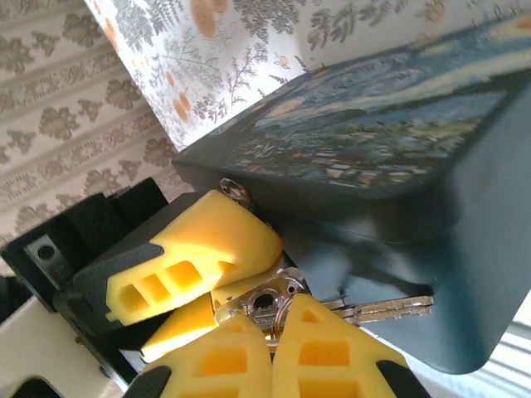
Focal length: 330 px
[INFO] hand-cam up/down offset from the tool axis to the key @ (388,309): 0.4 centimeters up
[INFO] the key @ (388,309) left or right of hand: right
